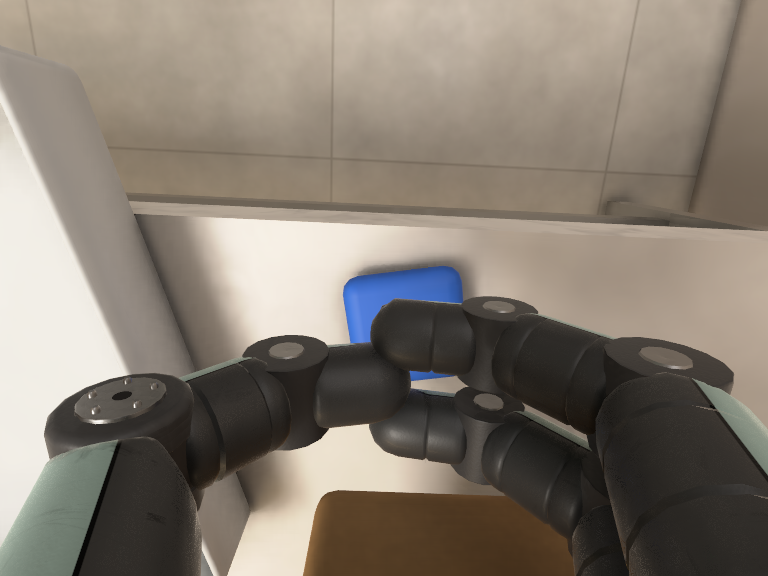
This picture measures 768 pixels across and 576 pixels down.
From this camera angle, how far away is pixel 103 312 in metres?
0.17

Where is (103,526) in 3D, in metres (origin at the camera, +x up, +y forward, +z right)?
(-0.034, 0.060, -0.040)

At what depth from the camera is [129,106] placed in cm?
88.9

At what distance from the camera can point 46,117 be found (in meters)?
0.17

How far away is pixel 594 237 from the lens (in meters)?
0.22

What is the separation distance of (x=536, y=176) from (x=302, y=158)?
51.2 cm

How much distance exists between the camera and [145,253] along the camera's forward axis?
8.29 inches

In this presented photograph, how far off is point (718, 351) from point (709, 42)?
946 millimetres

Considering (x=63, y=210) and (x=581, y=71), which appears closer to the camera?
(x=63, y=210)

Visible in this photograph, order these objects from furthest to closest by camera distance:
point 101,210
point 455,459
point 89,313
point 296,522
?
point 296,522, point 89,313, point 101,210, point 455,459

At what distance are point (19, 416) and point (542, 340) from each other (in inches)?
11.24

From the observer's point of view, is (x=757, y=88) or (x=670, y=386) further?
(x=757, y=88)

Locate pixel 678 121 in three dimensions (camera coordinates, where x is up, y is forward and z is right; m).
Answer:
(0.352, 0.903, 0.623)

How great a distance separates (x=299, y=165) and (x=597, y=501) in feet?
3.01

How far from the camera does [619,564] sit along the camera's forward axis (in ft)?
0.26

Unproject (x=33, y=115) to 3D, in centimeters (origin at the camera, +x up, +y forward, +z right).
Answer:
(6.5, 16.0, -13.1)

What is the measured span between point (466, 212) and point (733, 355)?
1.746 feet

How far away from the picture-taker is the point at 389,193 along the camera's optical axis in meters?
0.94

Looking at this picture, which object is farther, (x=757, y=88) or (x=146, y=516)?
(x=757, y=88)

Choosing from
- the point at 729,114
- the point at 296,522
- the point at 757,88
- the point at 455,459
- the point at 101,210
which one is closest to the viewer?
the point at 455,459

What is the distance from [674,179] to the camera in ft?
3.08

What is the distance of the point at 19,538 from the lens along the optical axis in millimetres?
60

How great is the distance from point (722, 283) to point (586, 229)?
7.3 centimetres
